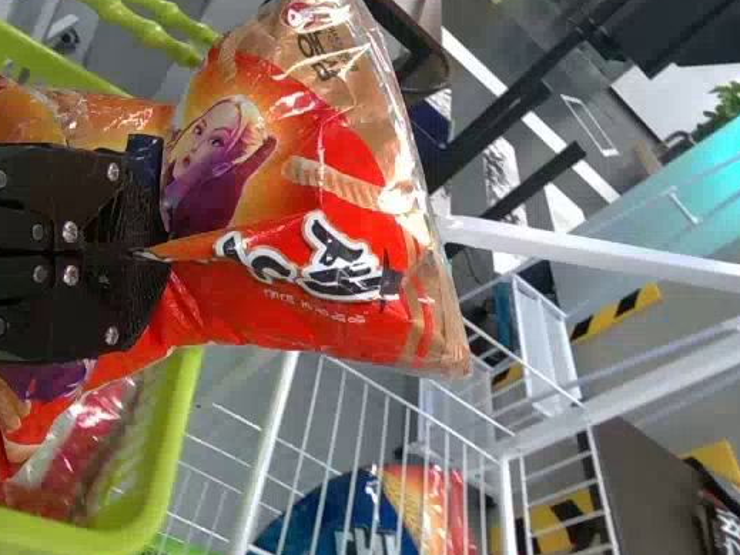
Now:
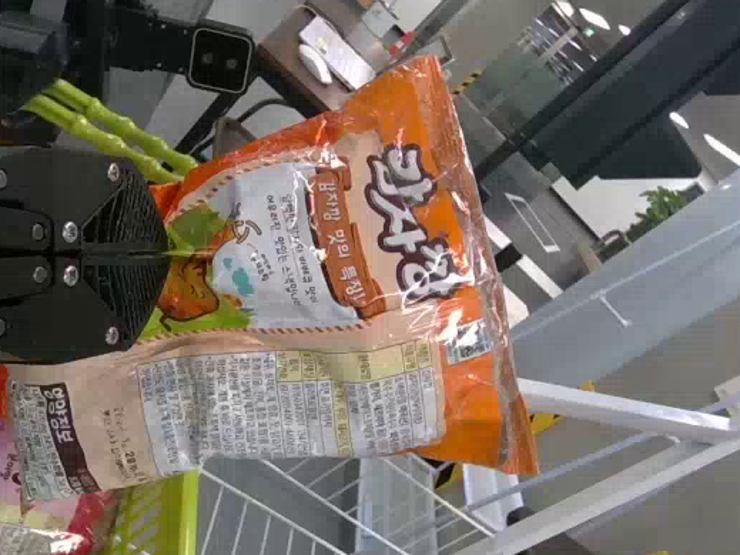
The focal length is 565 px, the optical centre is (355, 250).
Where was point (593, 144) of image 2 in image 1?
[671, 28]
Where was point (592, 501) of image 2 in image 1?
[688, 369]
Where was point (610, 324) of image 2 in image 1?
[678, 222]
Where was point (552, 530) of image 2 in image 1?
[643, 397]
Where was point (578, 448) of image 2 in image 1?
[638, 346]
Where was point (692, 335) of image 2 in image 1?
out of view
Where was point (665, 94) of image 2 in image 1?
out of view
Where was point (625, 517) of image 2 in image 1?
[686, 409]
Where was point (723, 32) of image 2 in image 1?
out of view
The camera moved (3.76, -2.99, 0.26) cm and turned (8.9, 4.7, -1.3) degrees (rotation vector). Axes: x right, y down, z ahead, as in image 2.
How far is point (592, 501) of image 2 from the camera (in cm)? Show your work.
Match in image 1: (688, 369)
Lens distortion: small
Corrected for the turn = (688, 369) rotated by (-8.9, -4.7, 1.3) degrees = (638, 464)
Disparity in x = 638 - 592 = 46 px
Pixels from centre = 638 - 355 = 283 px
Depth = (focal length · move right - pixels from centre · move ahead) / disparity = (565 · 3.76 - 283 · 0.26) / 46 = (2124.4 - 73.58) / 46 = 2050.82 / 46 = 44.6 cm
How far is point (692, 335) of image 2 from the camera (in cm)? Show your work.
Match in image 1: out of view, so can't triangulate
Estimated depth ≈ 172.5 cm
